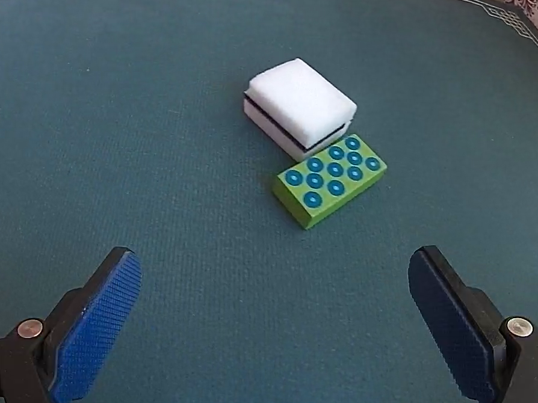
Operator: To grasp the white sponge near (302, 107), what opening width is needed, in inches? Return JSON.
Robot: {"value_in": 2.3}
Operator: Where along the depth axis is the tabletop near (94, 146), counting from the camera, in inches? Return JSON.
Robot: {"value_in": 7.8}
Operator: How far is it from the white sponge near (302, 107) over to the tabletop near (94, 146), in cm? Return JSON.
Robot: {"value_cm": 12.2}
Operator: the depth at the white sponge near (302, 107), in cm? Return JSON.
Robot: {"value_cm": 20.6}
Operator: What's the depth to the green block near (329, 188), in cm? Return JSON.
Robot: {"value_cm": 19.0}
